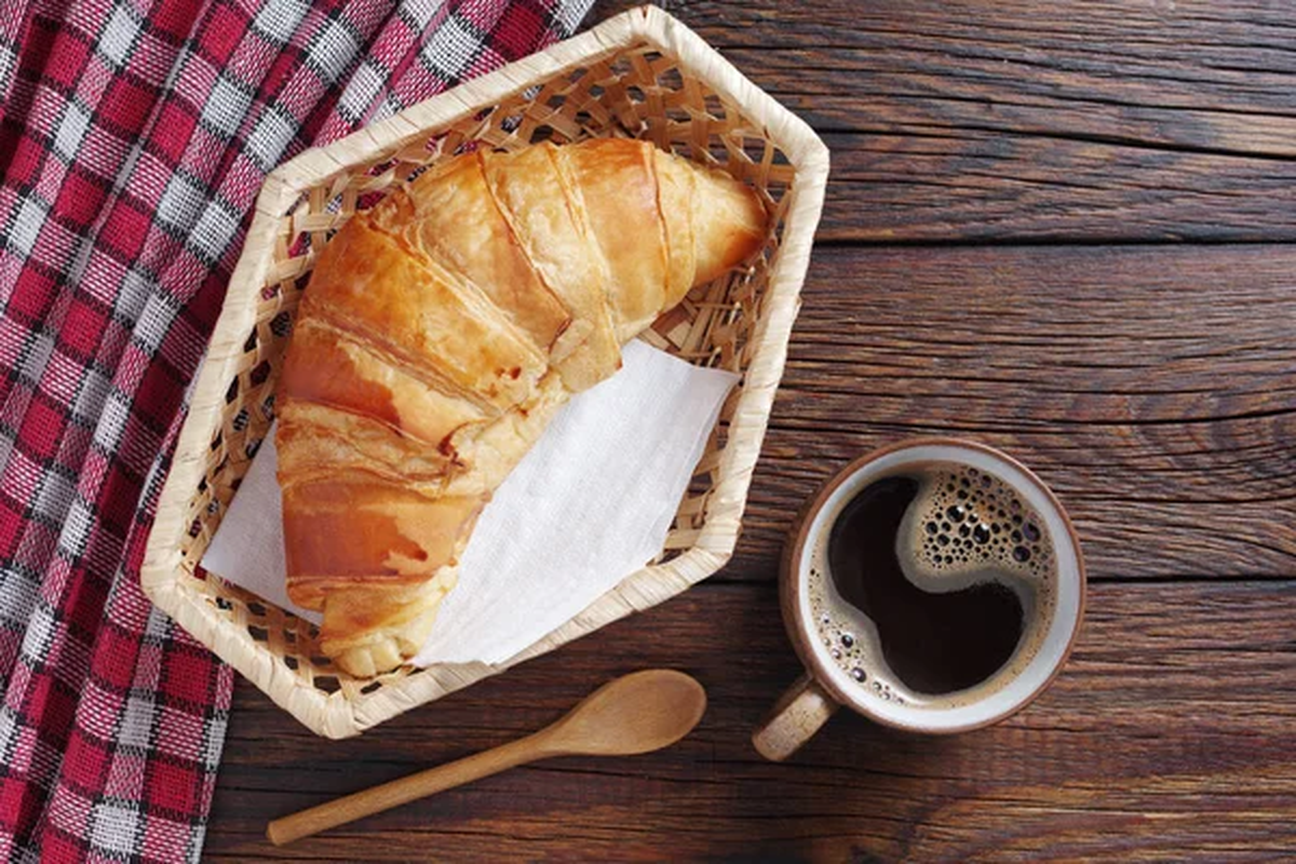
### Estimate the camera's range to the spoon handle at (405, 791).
The depth is 48.3cm.

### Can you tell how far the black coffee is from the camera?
It's about 46.9cm away.

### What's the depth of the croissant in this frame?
41.9cm.

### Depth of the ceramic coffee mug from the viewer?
It's roughly 45.0cm from the lens.

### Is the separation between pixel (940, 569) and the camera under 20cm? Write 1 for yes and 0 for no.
0

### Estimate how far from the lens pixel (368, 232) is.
Estimated at 42.2cm.

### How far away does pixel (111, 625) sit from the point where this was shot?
Approximately 47.3cm.

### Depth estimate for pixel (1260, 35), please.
Pixel (1260, 35) sits about 50.3cm away.

